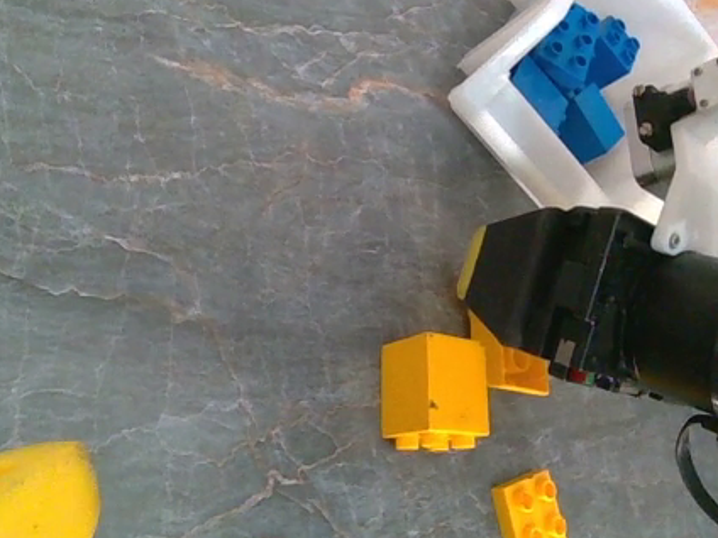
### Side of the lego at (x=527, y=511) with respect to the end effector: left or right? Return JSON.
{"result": "right"}

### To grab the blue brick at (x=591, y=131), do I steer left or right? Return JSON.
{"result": "right"}

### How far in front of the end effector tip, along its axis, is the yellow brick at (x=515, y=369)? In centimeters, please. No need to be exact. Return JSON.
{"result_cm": 18}

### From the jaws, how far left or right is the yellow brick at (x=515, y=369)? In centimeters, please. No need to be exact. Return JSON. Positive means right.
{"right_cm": 4}

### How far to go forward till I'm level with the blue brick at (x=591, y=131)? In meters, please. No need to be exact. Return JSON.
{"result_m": 0.31}

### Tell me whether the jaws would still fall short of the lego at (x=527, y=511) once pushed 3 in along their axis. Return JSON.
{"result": true}

